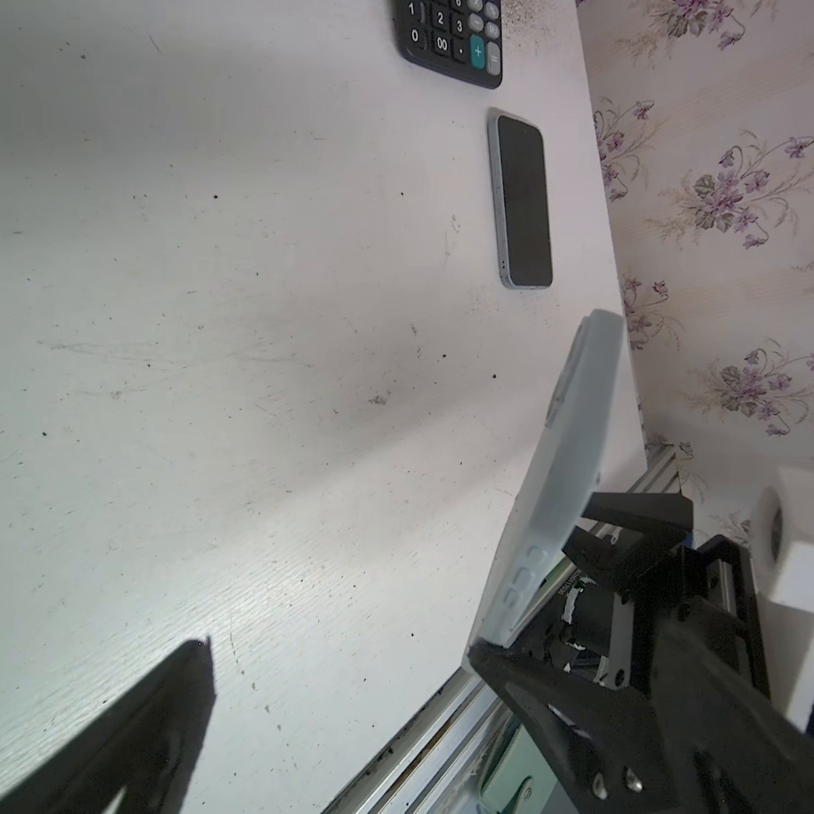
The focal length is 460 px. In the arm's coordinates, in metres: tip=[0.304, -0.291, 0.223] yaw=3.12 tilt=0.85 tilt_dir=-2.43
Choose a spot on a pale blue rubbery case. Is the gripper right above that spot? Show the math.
Pale blue rubbery case: at (565, 479)
Where the gripper would land: (183, 519)
Gap right in the image ≈ 0.039 m
Gap up in the image ≈ 0.034 m
Image right, in the arm's axes = (cos(yaw), sin(yaw)) = (cos(3.12), sin(3.12)) = (-1.000, 0.022)
Image up, in the arm's axes = (-sin(yaw), cos(yaw)) = (-0.022, -1.000)
Move = gap right × image right + gap up × image up = 0.039 × (-1.000, 0.022) + 0.034 × (-0.022, -1.000) = (-0.040, -0.033) m
Target = tip + move = (0.304, -0.291) + (-0.040, -0.033) = (0.264, -0.324) m
Distance to move = √((-0.040)² + (-0.033)²) = 0.052 m
Lined up (within 0.02 m)? 0.052 ≥ 0.02, so no
